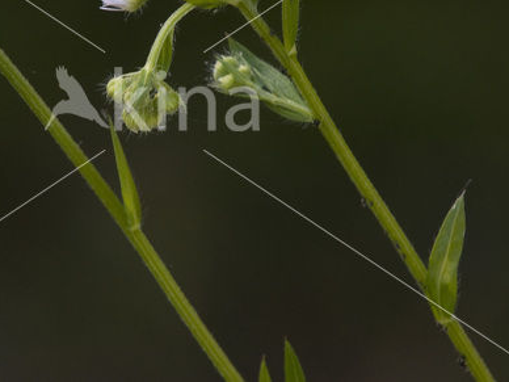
Measured along its longest side, the narrow green leaf seen at 446,261 is about 1.6 cm.
